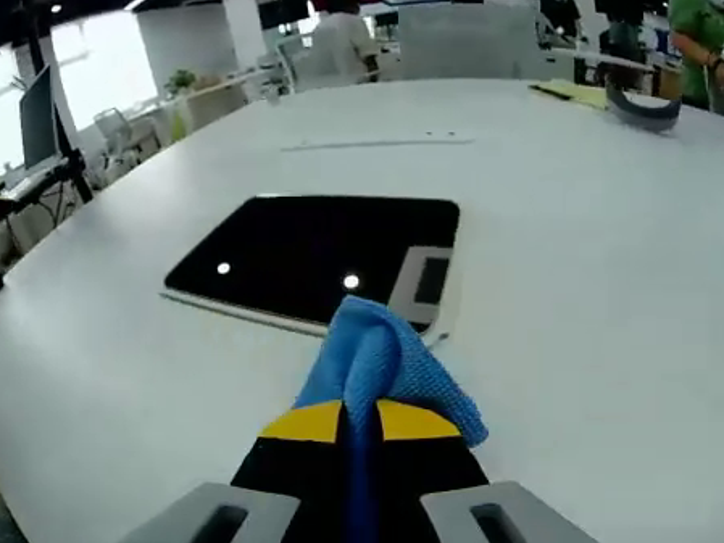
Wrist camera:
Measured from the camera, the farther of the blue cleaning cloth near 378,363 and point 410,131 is point 410,131.
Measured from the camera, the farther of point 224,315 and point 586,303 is point 224,315.
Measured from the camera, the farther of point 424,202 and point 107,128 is point 107,128.
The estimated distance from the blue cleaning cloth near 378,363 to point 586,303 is 0.150 metres.
